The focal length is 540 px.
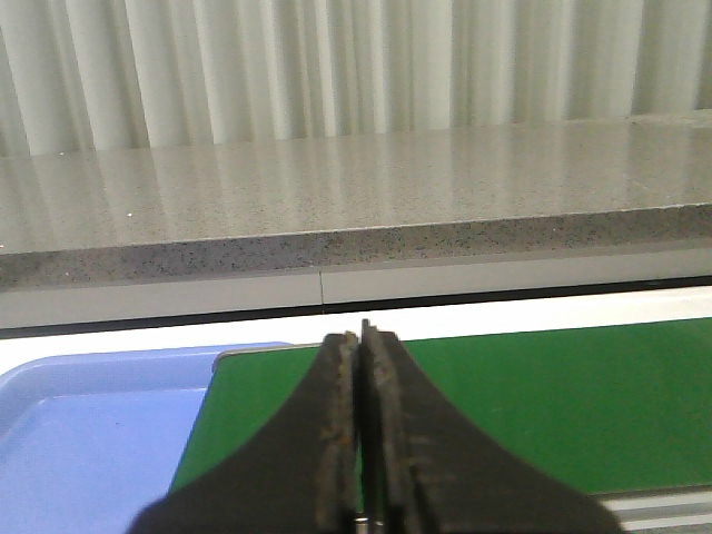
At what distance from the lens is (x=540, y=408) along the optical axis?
1.038 ft

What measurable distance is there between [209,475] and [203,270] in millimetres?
531

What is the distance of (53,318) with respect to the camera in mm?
596

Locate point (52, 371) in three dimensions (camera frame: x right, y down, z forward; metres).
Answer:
(-0.261, 0.111, 0.473)

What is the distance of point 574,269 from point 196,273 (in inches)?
15.92

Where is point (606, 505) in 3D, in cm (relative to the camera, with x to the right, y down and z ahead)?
(11.4, 12.1, 25.2)

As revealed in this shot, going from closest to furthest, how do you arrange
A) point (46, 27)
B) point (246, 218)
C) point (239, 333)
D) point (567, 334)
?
point (567, 334) < point (239, 333) < point (246, 218) < point (46, 27)

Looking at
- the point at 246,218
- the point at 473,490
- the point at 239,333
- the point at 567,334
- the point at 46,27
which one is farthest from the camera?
the point at 46,27

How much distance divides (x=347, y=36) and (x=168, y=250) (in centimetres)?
63.4

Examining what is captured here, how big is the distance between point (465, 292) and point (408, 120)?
22.50 inches

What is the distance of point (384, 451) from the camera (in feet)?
0.262

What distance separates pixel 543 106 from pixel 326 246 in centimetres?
67.9

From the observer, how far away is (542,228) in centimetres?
56.5

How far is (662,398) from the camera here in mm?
317

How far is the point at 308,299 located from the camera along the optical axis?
598 mm

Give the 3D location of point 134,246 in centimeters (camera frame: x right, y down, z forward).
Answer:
(-22.8, 0.4, 56.2)

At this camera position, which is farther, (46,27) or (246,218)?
(46,27)

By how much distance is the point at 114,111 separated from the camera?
1.078 meters

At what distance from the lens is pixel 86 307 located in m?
0.592

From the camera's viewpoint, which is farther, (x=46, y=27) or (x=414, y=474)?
(x=46, y=27)

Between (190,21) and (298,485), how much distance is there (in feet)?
3.604

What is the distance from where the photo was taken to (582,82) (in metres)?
1.041

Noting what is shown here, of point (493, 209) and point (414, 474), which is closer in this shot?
point (414, 474)
